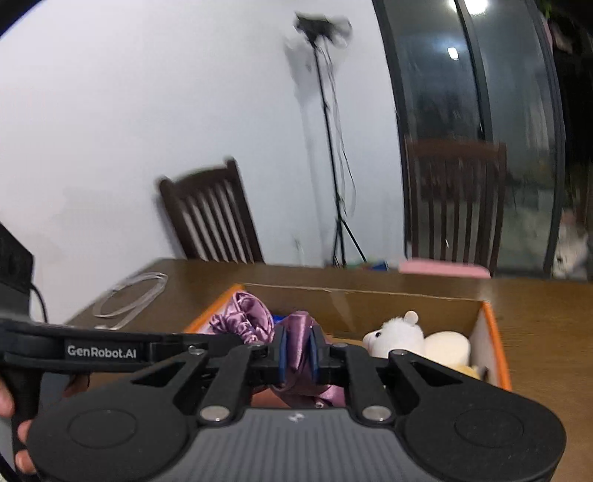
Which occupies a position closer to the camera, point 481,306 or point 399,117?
point 481,306

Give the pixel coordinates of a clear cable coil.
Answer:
(130, 293)

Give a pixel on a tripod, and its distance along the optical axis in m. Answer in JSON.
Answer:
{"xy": [334, 167], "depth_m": 1.529}

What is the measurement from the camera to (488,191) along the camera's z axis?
3.057 ft

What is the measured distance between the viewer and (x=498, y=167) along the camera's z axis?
73.9 cm

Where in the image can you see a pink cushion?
(443, 269)

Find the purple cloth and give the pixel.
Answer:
(241, 315)

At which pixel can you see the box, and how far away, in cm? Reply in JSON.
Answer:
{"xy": [371, 297], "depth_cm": 31.9}

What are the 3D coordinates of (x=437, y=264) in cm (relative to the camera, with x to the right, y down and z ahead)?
(55.4, -1.9, 99.2)

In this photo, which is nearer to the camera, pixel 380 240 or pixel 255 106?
pixel 255 106

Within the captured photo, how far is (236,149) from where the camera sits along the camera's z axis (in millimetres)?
1088

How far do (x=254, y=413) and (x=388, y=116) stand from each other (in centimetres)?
175.6

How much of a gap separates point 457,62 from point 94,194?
77.93 inches

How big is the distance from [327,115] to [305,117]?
11.04 inches

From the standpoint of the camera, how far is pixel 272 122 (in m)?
1.319

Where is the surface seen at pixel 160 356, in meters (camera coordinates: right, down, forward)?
(-0.110, 0.070, 0.196)

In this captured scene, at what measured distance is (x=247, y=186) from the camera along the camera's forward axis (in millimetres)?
1185

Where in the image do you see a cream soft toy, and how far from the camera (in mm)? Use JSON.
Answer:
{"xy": [447, 347], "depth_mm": 259}

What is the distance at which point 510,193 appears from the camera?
4.614ft

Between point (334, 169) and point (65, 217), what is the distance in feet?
4.545

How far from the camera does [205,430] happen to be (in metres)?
0.050

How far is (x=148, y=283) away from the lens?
0.621 meters

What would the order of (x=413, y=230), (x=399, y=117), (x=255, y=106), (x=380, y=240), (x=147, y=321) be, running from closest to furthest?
1. (x=147, y=321)
2. (x=413, y=230)
3. (x=255, y=106)
4. (x=399, y=117)
5. (x=380, y=240)
